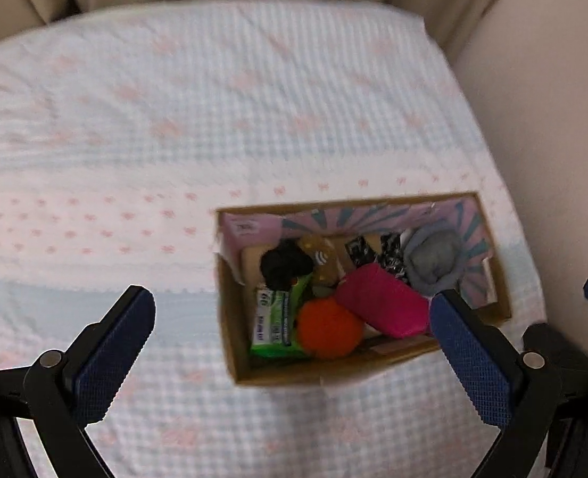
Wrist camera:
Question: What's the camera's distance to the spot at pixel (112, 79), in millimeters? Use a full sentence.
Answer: The spot at pixel (112, 79) lies at roughly 434 millimeters from the camera.

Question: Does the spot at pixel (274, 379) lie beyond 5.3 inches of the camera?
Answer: yes

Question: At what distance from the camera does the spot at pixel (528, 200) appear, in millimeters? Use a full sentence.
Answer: The spot at pixel (528, 200) appears at a camera distance of 584 millimeters.

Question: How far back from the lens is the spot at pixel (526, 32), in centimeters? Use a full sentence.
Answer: Seen from the camera, the spot at pixel (526, 32) lies at a depth of 48.3 centimeters.

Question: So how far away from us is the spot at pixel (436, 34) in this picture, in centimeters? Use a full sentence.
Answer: The spot at pixel (436, 34) sits 70.4 centimeters from the camera.

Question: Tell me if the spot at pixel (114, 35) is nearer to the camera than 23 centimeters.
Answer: no

